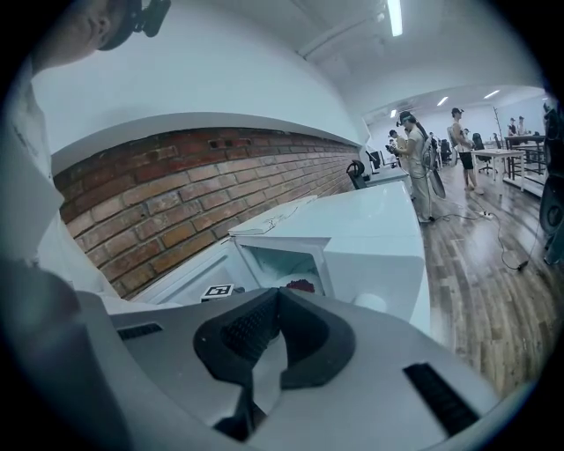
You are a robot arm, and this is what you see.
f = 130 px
Operator: Tell me the distance from the viewpoint to the spot at pixel (241,274).
Robot: about 42.2 centimetres
Operator: Guess how far the spot at pixel (335,254) is from the lens.
Robot: about 13.4 centimetres
Operator: How far is the spot at pixel (249,217) from where the picture was taken?
Robot: about 59.7 centimetres
Operator: Seen from the camera, which is farther off, the spot at pixel (385,299) or the spot at pixel (253,130)?
Robot: the spot at pixel (253,130)
Operator: How much distance separates the camera from the spot at pixel (322,215)?
Robot: about 26.1 centimetres
Operator: distance from camera to the spot at pixel (322,232)?
Robot: about 18.7 centimetres
